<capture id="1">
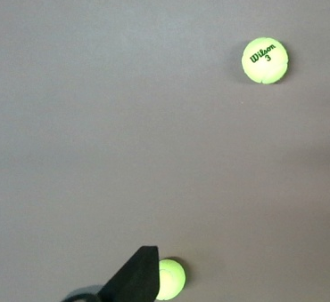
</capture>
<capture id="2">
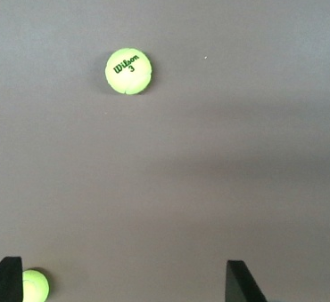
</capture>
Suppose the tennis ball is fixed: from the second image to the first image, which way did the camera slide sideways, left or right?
left
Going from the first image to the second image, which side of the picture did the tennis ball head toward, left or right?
left
